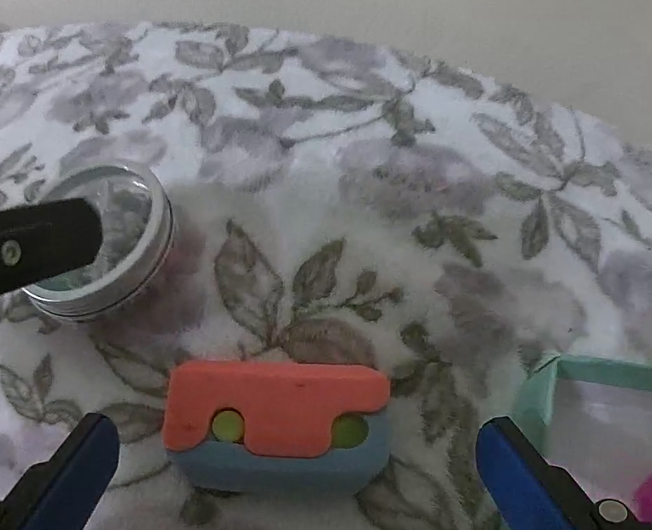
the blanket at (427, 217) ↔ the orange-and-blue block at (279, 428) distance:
11.1 cm
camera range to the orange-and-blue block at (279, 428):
12.1 cm
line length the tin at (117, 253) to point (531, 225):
17.7 cm
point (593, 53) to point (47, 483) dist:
35.2 cm
